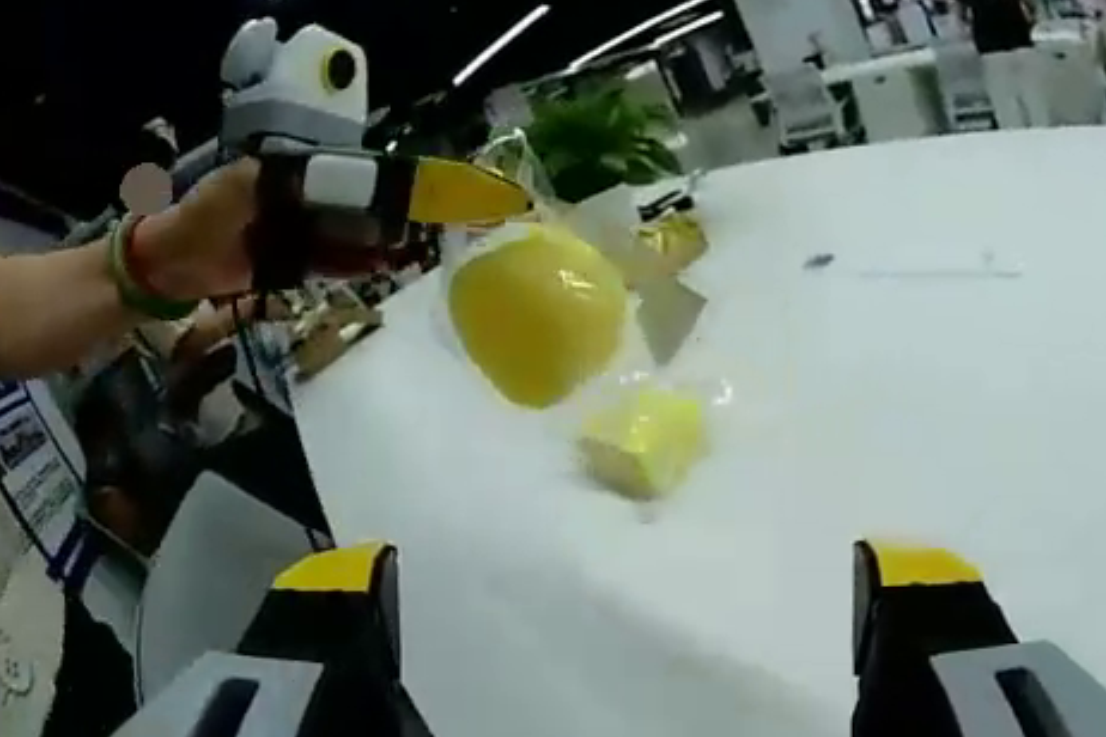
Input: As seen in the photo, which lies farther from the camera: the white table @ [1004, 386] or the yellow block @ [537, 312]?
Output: The white table.
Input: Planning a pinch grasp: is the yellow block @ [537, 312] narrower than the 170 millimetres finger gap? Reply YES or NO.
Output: YES.
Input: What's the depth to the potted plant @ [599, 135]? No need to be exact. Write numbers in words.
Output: Eight hundred twenty-nine millimetres.
